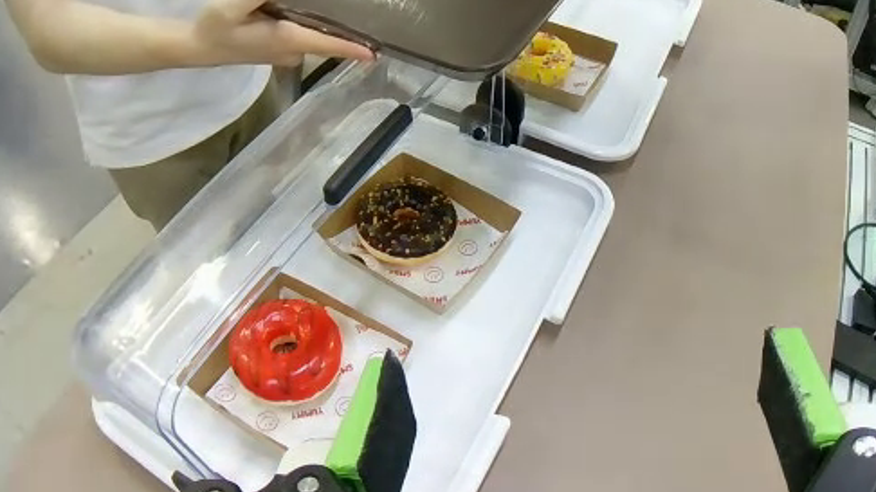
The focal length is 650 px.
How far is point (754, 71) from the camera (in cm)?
88.4
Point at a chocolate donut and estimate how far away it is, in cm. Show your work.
Position in the image: (406, 218)
Edge pixels: (360, 234), (454, 210)
Size in the image = sqrt((454 - 360)^2 + (234 - 210)^2) = 97 px
Real size: about 9.0 cm
Depth = focal length * real size / size in the image = 650 * 9.0 / 97 = 60.3 cm
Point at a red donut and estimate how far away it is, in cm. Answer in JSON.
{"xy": [285, 348], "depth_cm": 47.0}
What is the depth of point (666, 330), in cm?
56.3
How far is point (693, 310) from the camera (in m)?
0.583
